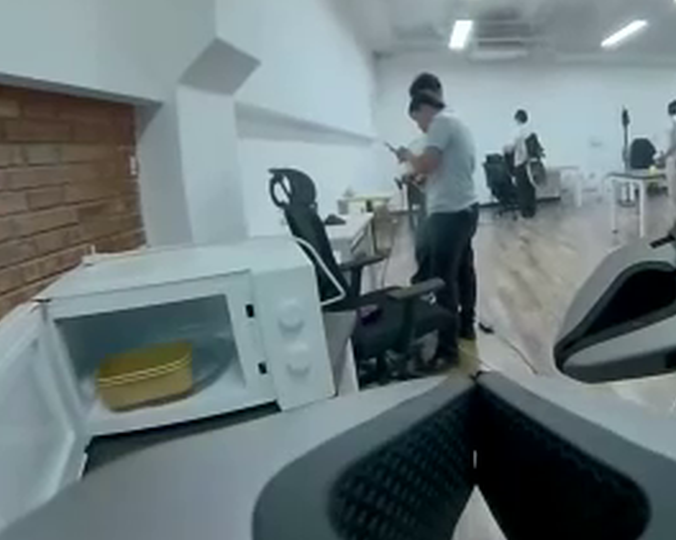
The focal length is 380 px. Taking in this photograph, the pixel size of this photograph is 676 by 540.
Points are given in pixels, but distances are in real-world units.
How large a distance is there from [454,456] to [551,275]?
131.01 inches

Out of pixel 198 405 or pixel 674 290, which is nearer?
pixel 674 290

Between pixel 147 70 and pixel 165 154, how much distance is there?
0.968 ft

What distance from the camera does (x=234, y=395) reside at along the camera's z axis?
0.698m

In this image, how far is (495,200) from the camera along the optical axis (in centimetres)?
467.3

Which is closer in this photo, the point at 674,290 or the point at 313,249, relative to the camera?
the point at 674,290

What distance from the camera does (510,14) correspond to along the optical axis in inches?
136.82

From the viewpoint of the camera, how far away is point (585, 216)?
4051mm

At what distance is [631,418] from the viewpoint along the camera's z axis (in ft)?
0.214

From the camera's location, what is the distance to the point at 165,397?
26.95 inches

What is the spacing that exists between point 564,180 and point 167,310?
4.619 m

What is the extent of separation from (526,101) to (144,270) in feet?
15.228

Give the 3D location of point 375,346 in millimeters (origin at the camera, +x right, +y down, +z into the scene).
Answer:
(144, 317, 1638)

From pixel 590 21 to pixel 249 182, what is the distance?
4.126 meters

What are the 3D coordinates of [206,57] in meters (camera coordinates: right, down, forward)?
(-0.506, -0.711, 1.281)

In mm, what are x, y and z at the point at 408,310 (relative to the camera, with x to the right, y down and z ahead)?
(275, 170, 1577)

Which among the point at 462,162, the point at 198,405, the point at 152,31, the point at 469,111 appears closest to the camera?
the point at 198,405

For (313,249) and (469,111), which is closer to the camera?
(313,249)

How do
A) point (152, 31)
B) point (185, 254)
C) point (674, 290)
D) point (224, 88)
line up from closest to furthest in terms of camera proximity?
point (674, 290)
point (185, 254)
point (152, 31)
point (224, 88)

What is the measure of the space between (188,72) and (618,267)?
4.832 ft

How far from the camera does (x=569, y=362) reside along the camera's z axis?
7.68 inches

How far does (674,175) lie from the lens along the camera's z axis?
2648mm

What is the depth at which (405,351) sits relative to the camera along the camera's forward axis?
5.418 ft
